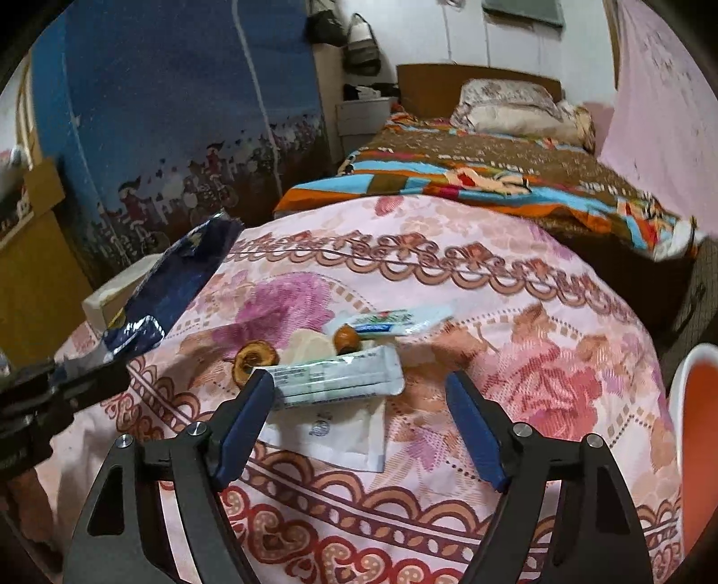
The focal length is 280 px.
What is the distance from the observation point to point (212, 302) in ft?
0.66

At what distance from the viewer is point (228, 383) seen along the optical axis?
0.14 m

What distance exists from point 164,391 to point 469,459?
17.2cm

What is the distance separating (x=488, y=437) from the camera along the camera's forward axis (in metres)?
0.07

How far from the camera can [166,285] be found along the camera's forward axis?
139 millimetres

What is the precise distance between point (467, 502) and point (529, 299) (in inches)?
4.79

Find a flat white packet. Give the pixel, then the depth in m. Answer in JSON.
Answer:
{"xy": [332, 431], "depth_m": 0.113}

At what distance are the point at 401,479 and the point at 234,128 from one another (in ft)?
3.75

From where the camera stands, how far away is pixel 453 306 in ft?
0.51

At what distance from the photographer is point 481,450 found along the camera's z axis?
70 millimetres

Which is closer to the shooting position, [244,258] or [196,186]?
[244,258]

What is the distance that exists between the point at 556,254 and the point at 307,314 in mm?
195

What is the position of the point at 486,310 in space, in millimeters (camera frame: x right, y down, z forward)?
(77, 6, 150)

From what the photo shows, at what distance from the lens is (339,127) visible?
72.04 inches

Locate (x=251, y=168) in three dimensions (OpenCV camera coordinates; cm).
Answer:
(-42.6, -53.9, 98.4)

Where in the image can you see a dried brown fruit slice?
(254, 362)

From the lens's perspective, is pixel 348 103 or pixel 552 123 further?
pixel 348 103

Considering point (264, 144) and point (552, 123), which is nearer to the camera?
point (264, 144)

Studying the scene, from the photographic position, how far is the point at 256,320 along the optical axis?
0.587 ft
